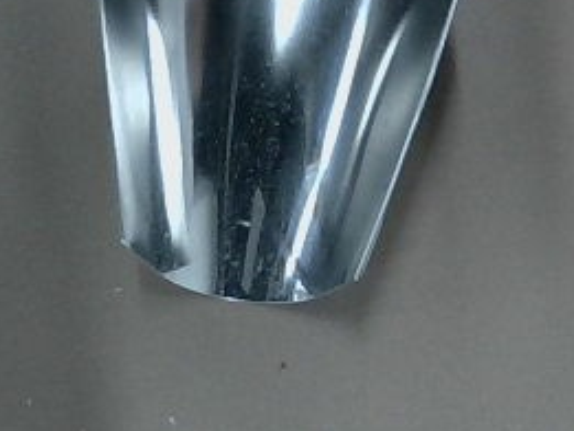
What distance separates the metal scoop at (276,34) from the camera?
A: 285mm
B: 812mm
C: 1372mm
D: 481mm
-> A
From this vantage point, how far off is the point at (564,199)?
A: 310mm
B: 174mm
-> A
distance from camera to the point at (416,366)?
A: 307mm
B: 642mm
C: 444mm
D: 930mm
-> A
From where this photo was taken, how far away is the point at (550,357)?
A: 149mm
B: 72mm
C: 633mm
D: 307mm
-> D
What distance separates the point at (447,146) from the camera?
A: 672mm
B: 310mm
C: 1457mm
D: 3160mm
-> B
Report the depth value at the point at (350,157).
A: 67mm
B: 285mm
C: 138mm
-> B
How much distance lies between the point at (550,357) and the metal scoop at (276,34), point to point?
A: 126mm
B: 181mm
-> A
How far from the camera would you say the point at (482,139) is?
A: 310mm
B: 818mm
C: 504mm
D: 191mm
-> A
